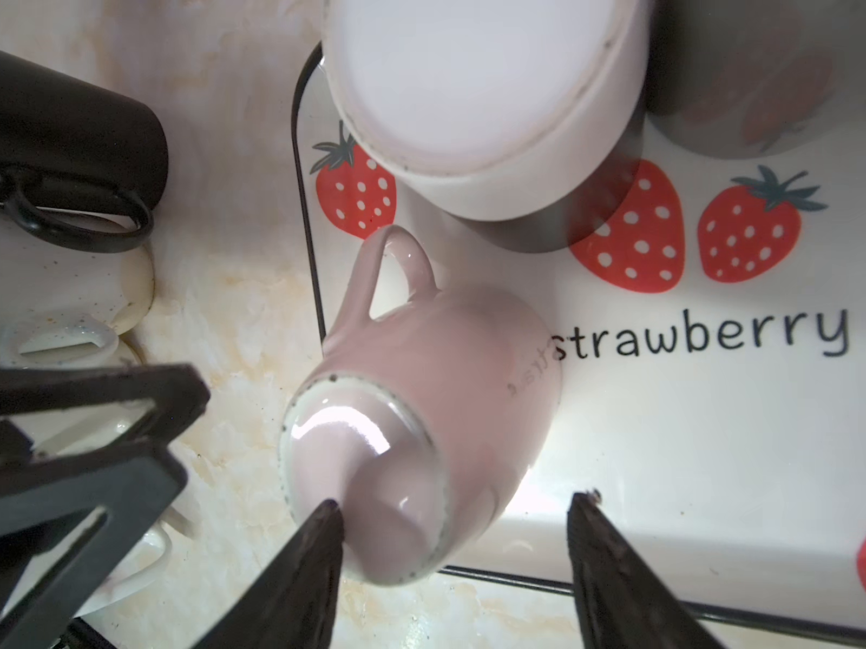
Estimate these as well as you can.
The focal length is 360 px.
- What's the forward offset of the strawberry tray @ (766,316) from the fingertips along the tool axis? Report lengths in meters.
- About 0.061 m along the axis.
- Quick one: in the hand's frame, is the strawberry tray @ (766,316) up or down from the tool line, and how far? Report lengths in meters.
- The up/down move of the end effector in its own frame that lines it up with the strawberry tray @ (766,316) is 0.021 m up.
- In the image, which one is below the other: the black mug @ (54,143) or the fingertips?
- In the image, the fingertips are below the black mug @ (54,143).
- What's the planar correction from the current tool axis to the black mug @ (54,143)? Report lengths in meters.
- In the gripper's own frame, pointing the fingers straight at the black mug @ (54,143) calls for a shift of 0.227 m to the left and 0.073 m up.
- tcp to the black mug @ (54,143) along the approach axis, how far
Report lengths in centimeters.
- It's 16.8 cm.
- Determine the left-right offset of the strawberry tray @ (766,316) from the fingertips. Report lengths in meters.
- 0.123 m to the right to line up with the strawberry tray @ (766,316).
